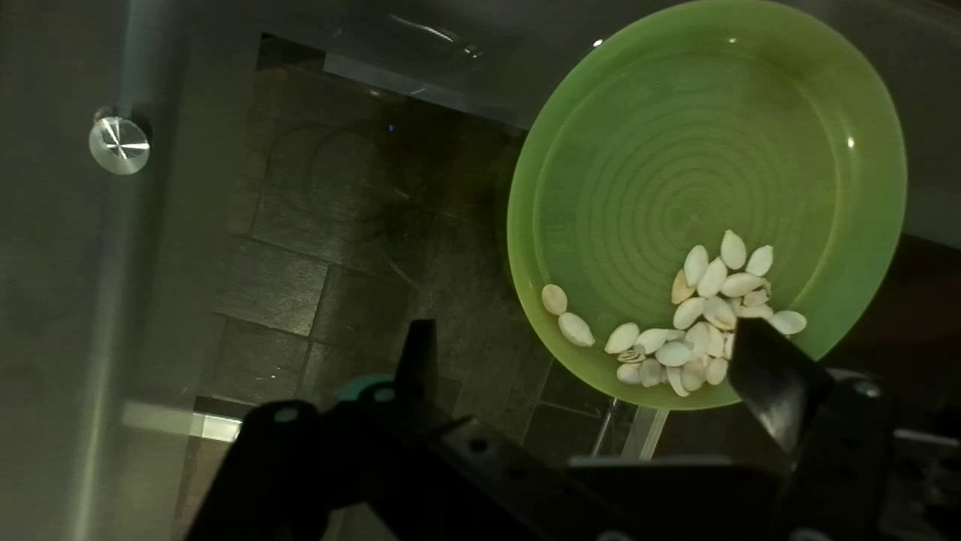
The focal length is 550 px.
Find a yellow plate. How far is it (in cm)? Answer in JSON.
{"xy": [706, 143], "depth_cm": 26.0}
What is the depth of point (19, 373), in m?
0.269
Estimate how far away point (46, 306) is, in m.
0.262
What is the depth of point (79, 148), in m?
0.244
